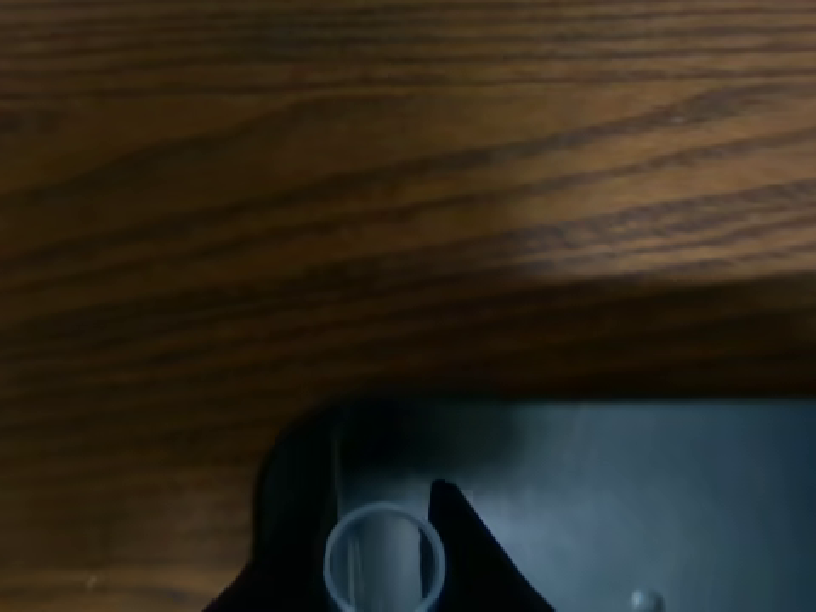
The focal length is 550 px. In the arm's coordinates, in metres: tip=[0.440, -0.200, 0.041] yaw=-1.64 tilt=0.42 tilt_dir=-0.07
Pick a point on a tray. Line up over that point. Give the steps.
Tray: at (731, 493)
Going straight down, the gripper lands at: (384, 441)
Offset right in the image ~ 0.090 m
Offset up in the image ~ -0.011 m
Image right, in the arm's axes = (cos(yaw), sin(yaw)) = (cos(-1.64), sin(-1.64)) = (-0.069, -0.998)
Image up, in the arm's axes = (-sin(yaw), cos(yaw)) = (0.998, -0.069)
Move = offset right * image right + offset up * image up = 0.090 * (-0.069, -0.998) + (-0.011) * (0.998, -0.069) = (-0.017, -0.089) m
New position = tip + move = (0.440, -0.200) + (-0.017, -0.089) = (0.423, -0.289) m
Distance to move = sqrt((-0.017)**2 + (-0.089)**2) = 0.091 m
Lined up before the move (within 0.02 m)? 0.091 >= 0.02, so no
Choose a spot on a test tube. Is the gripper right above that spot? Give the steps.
Test tube: at (383, 563)
Going straight down, the gripper lands at: (384, 441)
Offset right in the image ~ 0.001 m
Offset up in the image ~ -0.029 m
Image right, in the arm's axes = (cos(yaw), sin(yaw)) = (cos(-1.64), sin(-1.64)) = (-0.069, -0.998)
Image up, in the arm's axes = (-sin(yaw), cos(yaw)) = (0.998, -0.069)
Move = offset right * image right + offset up * image up = 0.001 * (-0.069, -0.998) + (-0.029) * (0.998, -0.069) = (-0.029, 0.001) m
New position = tip + move = (0.440, -0.200) + (-0.029, 0.001) = (0.411, -0.199) m
Distance to move = sqrt((-0.029)**2 + 0.001**2) = 0.029 m
Lined up (within 0.02 m)? 0.029 >= 0.02, so no
